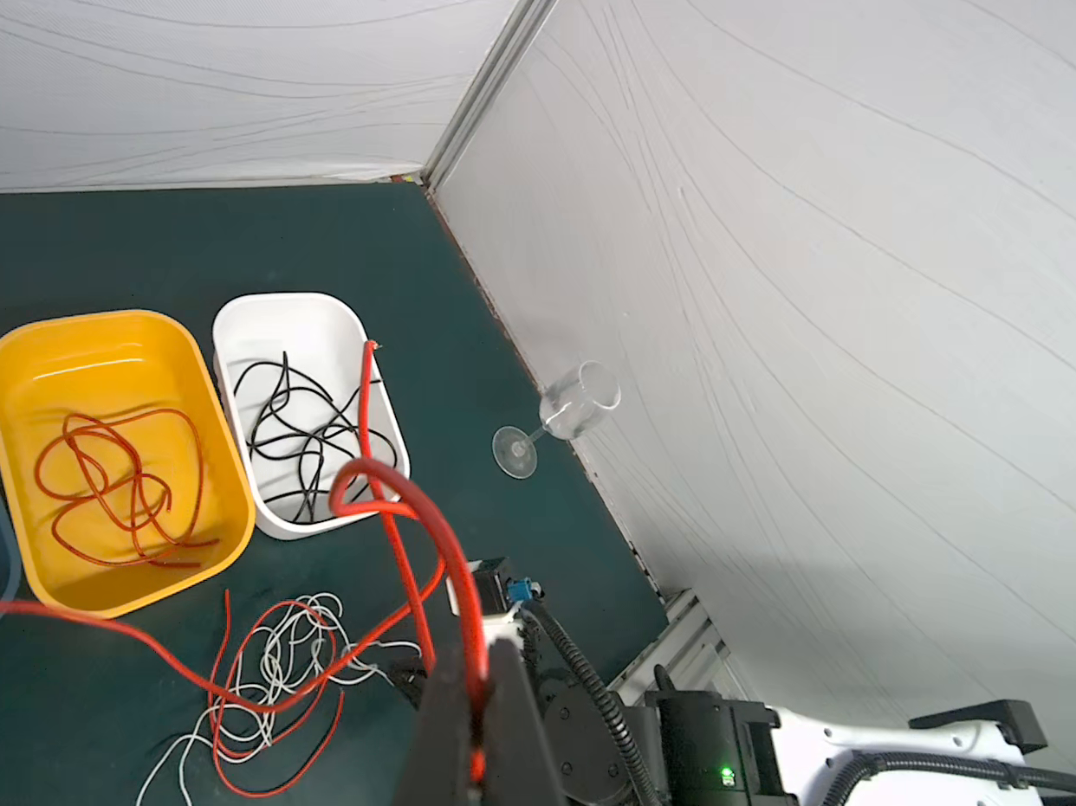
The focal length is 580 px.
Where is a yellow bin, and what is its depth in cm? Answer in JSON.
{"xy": [115, 363], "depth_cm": 56.5}
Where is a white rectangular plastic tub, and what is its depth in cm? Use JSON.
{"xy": [265, 323], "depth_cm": 62.5}
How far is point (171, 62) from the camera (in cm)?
58.4
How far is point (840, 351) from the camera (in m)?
0.614
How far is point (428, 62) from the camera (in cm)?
77.2
